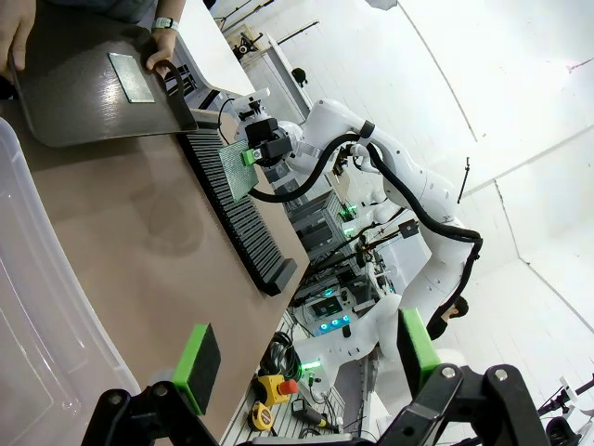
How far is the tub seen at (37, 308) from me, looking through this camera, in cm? ~27.2 cm
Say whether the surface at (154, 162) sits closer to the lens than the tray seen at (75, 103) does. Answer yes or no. No
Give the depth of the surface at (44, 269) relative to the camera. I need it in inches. ~10.2 in
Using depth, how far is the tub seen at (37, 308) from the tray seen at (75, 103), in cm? ~32.2 cm
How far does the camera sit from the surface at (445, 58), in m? ~3.539 m
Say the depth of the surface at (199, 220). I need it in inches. ~26.7 in
